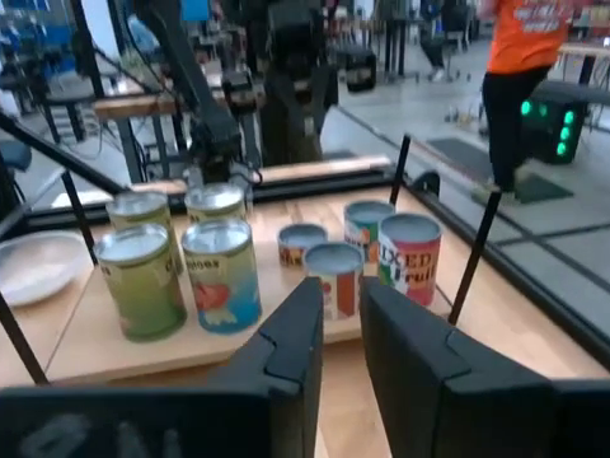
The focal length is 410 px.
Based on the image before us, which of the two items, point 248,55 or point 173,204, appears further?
point 173,204

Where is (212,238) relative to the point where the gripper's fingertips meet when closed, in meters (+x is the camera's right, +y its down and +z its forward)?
(-0.099, -0.010, 0.282)

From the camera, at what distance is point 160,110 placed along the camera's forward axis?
1643 millimetres

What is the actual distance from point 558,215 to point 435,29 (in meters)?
2.95

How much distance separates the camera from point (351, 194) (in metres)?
0.80

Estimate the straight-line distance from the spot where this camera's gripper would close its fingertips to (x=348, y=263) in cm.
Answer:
31.0

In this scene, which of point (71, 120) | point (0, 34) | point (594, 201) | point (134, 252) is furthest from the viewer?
point (0, 34)

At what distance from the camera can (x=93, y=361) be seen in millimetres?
391

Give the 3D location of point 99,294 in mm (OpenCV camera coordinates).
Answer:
(-242, 77, 485)

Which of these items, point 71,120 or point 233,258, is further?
point 71,120

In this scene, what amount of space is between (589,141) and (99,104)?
3.27m

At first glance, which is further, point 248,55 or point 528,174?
point 528,174

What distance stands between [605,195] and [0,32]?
472.7 cm

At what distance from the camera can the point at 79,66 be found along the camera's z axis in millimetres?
1868

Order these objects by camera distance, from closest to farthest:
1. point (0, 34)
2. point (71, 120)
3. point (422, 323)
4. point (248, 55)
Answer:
point (422, 323) → point (248, 55) → point (71, 120) → point (0, 34)

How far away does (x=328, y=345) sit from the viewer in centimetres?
45.5

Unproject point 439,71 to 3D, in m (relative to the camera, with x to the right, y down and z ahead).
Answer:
(1.512, -1.766, 4.596)

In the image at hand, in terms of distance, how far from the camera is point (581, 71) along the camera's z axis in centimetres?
258.7

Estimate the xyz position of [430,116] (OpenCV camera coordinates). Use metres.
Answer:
(1.100, -0.985, 3.587)

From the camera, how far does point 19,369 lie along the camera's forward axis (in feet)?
1.46

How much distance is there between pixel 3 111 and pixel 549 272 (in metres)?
1.91

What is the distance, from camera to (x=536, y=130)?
2.67m

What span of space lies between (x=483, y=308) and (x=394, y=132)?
289.9 centimetres

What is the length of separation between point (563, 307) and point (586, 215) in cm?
203.9

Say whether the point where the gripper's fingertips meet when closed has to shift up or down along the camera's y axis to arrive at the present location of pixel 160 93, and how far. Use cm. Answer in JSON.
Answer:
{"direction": "up", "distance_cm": 58.0}

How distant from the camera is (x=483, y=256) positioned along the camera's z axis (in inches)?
22.99

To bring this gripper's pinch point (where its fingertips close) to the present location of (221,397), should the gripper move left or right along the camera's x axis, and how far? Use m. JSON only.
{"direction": "left", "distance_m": 0.018}
